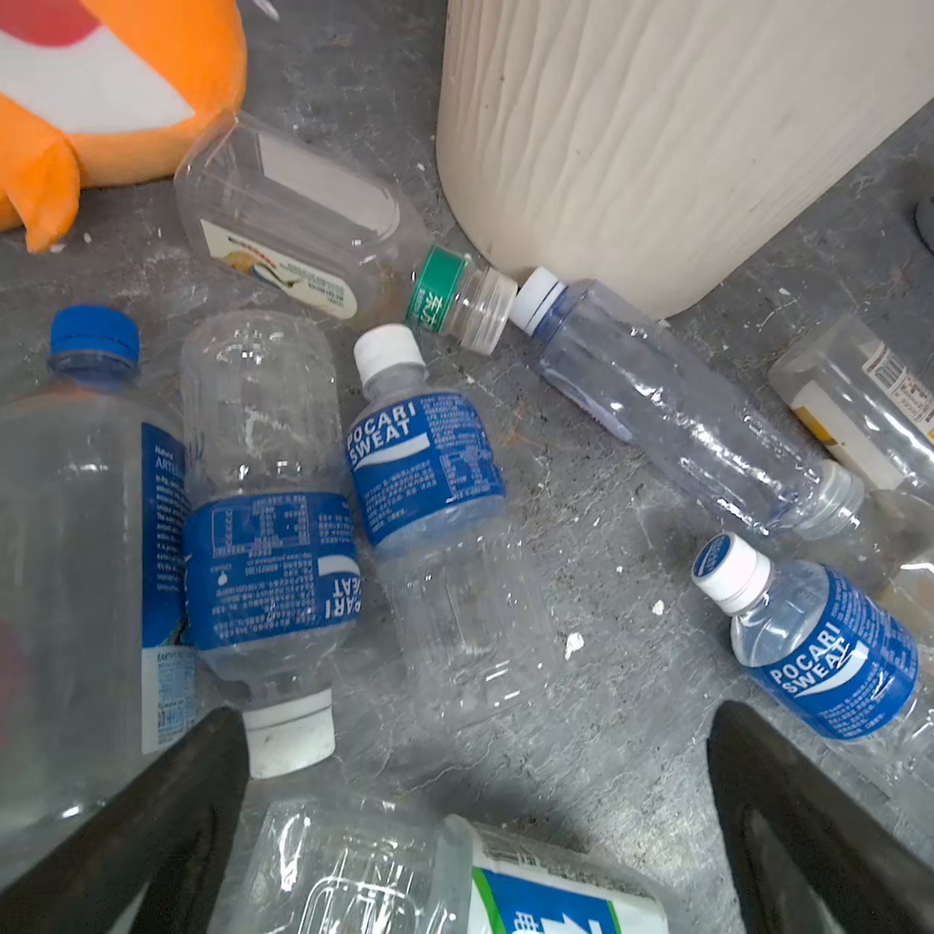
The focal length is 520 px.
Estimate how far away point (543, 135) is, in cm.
23.7
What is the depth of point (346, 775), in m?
0.220
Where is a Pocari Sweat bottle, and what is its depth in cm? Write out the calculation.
Location: (826, 650)
Opposite edges: (823, 736), (912, 638)
Size in pixels = √((912 − 823)² + (736 − 638)²) = 132 px
Actual size ≈ 5.7 cm
Distance = focal length × actual size / size in pixels = 520 × 5.7 / 132 = 22.5 cm
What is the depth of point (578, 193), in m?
0.249
